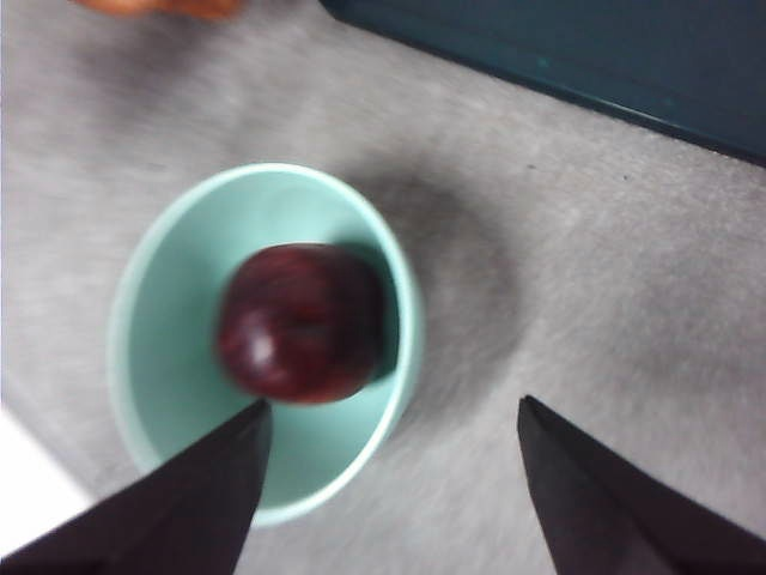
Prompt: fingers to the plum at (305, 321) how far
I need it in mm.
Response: Around 60 millimetres, I'd say.

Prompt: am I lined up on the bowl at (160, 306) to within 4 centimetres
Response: nope

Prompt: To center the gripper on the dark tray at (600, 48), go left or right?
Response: Right for the dark tray at (600, 48).

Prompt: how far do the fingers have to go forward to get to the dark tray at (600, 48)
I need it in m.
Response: Still 0.116 metres.

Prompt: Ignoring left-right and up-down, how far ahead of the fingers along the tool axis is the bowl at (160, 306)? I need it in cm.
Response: Close to 8.0 centimetres.

